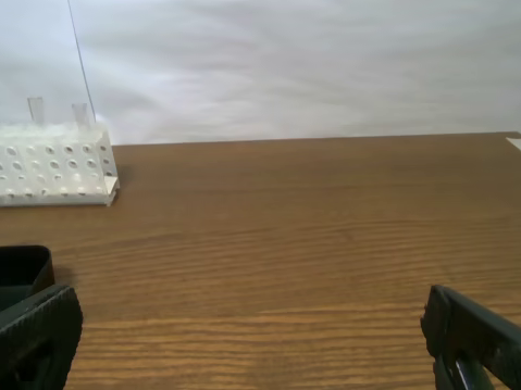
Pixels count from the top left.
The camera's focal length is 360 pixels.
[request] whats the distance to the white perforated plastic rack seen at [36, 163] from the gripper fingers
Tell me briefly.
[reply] 419 millimeters in a straight line.
